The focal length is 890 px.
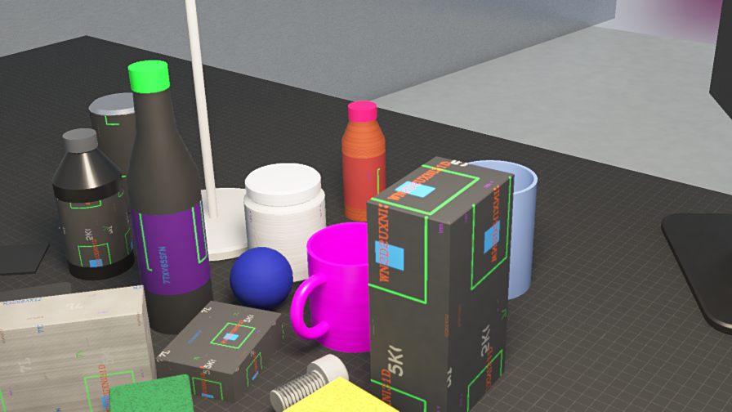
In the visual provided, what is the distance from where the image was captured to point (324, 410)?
2.051 ft

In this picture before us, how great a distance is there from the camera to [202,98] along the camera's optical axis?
0.89 m

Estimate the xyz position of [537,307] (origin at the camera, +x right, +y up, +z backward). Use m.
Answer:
(0.154, -0.091, -0.797)

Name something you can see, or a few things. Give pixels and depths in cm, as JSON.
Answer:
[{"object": "jar", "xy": [284, 212], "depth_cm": 80.7}, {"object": "bolt", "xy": [308, 382], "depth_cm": 66.8}, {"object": "bottle", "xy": [362, 159], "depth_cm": 92.9}, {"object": "box", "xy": [222, 349], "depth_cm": 70.1}]

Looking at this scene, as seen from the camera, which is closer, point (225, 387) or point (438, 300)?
point (438, 300)

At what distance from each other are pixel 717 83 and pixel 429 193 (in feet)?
1.78

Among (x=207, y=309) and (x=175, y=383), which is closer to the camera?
(x=175, y=383)

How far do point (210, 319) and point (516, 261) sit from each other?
273 mm

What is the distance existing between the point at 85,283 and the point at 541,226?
0.47 meters

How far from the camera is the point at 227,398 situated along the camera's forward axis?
0.68 meters

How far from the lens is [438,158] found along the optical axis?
2.179 ft

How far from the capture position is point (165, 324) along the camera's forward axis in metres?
0.77

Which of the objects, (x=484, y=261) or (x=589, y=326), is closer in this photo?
(x=484, y=261)

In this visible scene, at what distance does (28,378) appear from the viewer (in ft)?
2.12

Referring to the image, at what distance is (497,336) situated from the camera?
26.77 inches

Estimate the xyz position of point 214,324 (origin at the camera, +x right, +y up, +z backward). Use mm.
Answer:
(-125, -97, -734)

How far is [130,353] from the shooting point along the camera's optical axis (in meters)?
0.66

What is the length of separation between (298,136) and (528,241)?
18.77 inches
